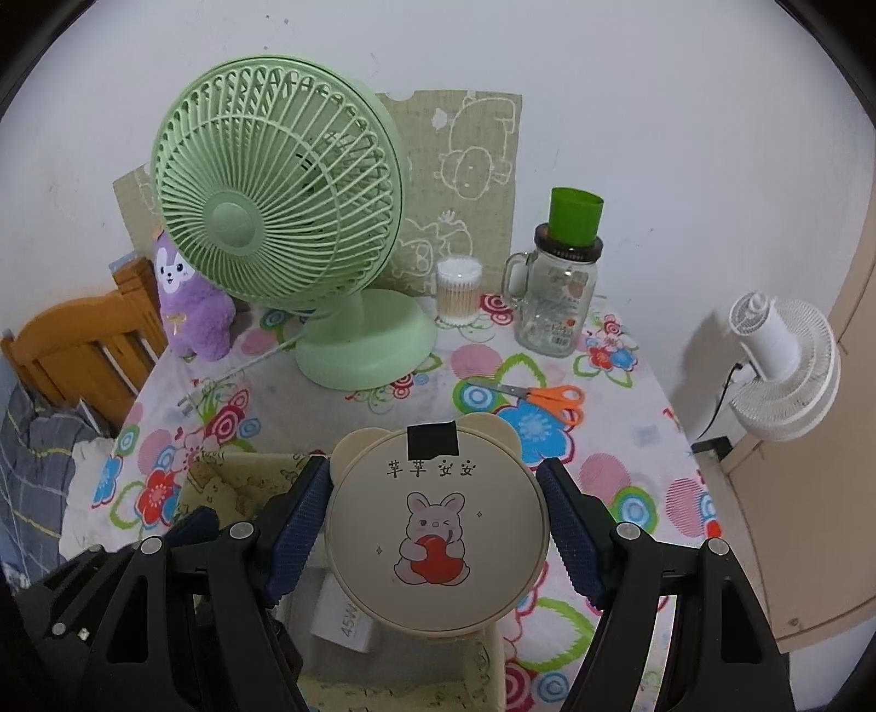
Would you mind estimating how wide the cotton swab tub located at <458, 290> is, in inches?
2.1
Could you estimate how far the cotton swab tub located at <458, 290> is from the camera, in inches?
15.3
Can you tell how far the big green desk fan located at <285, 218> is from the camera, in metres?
0.177
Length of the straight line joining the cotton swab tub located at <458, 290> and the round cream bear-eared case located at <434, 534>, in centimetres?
32.8
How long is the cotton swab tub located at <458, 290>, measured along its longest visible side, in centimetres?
8.8
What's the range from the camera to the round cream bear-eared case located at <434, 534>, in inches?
3.9
